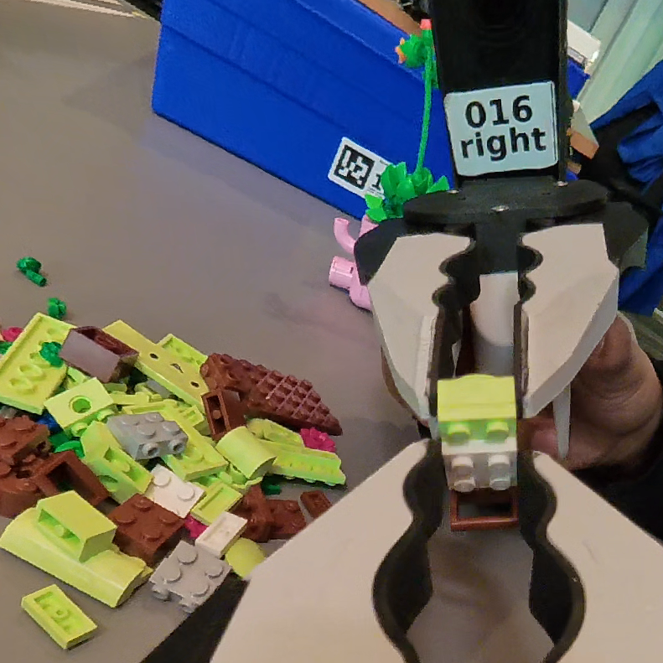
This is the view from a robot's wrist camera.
camera distance: the blue bin @ [281, 64] less than the spot at pixel [551, 228]? (Y/N)
N
How far from the camera would you say the spot at pixel [365, 116] is? Tell me briefly.
The camera is separated from the spot at pixel [365, 116] by 51 cm.
Can you tell how far the spot at pixel [296, 591] is from the camera? Tell me briefly.
From the lens, the spot at pixel [296, 591] is about 9 cm away.
